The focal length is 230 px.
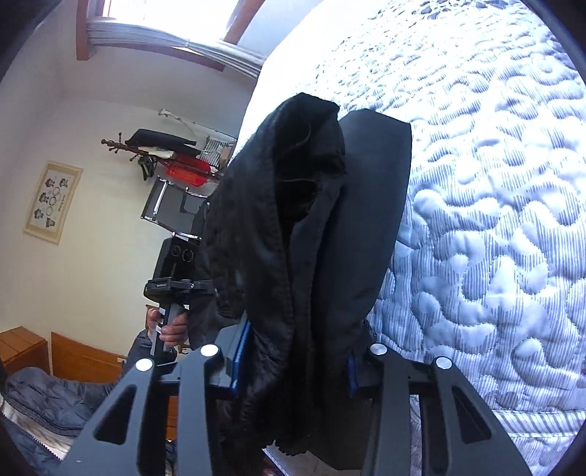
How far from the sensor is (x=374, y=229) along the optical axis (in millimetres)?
87

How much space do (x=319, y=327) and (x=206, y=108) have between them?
283.1cm

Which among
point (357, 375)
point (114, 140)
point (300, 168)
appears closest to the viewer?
point (357, 375)

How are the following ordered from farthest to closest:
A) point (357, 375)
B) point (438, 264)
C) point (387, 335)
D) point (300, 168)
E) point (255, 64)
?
point (255, 64) > point (387, 335) > point (438, 264) > point (300, 168) > point (357, 375)

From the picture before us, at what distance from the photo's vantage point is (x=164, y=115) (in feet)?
6.65

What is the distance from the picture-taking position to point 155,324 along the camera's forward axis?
325mm

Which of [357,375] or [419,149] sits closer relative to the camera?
[357,375]

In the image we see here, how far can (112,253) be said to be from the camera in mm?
1759

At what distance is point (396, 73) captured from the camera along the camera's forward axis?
0.17 m

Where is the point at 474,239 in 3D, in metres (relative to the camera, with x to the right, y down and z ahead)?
(0.096, -0.005, 0.091)

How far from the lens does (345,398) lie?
0.08 meters

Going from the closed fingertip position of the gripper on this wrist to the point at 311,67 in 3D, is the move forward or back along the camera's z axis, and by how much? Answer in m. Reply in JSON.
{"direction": "forward", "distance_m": 0.327}

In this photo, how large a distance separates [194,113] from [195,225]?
141.8 centimetres

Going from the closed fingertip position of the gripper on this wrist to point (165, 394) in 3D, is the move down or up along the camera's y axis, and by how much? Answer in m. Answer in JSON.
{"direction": "down", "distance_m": 0.017}

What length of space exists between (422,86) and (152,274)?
2492 mm

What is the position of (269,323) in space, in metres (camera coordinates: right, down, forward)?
(-0.009, 0.029, 0.085)

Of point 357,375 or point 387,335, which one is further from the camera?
point 387,335

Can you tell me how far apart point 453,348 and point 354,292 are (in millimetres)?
73

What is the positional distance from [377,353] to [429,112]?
169 millimetres

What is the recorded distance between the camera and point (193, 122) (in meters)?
2.27

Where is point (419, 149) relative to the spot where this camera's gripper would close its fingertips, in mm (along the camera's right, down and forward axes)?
(90, -108, 3)

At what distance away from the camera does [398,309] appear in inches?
5.04

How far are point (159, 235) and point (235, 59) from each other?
1.89 metres

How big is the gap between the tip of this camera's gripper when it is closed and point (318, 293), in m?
0.05

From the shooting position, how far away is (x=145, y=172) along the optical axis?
191.1 cm

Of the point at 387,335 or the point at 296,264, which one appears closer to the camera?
the point at 296,264

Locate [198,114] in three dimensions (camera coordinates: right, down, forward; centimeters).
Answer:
(-113.0, -161.2, 218.1)
